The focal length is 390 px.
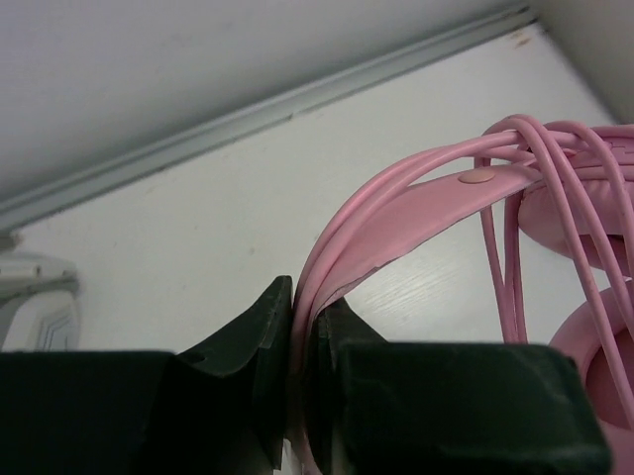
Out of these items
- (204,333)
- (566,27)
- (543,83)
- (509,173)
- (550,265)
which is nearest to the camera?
(509,173)

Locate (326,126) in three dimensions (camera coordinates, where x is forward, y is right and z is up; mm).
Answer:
(591, 10, 178)

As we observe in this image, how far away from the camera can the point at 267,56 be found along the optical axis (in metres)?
0.55

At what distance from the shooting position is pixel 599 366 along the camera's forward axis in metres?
0.17

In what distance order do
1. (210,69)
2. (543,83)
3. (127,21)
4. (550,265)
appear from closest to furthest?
(127,21), (210,69), (550,265), (543,83)

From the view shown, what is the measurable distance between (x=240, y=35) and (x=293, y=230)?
26.3 centimetres

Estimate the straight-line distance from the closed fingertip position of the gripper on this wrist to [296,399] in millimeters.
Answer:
48

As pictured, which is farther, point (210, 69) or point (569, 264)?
point (569, 264)

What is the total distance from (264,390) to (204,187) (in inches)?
19.66

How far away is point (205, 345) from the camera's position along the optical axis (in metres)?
0.09

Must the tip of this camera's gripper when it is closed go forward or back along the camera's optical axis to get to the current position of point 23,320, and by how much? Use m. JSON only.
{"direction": "forward", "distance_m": 0.231}

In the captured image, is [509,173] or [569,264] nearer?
[509,173]

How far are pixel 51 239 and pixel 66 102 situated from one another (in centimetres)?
17.7

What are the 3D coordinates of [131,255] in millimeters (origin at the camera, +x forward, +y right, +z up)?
(507, -248, -17)

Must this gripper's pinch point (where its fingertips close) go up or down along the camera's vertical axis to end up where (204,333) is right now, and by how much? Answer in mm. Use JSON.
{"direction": "down", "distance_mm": 99}

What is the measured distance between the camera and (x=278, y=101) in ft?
2.00

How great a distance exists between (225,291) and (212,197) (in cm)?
13.4

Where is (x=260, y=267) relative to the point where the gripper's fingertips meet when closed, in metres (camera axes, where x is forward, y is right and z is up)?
(0.371, -0.074, -0.017)

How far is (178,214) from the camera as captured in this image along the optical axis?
529 millimetres

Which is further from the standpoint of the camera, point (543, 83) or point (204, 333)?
point (543, 83)

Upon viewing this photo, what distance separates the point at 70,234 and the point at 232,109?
29.3 cm

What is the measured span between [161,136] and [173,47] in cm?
15.0

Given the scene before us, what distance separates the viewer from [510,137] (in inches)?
4.91

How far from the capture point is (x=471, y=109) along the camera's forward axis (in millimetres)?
626

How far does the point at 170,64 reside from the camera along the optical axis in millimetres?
485

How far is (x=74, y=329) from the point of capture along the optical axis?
17.32 inches

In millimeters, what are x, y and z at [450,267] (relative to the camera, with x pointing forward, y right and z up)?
(547, 185, -35)
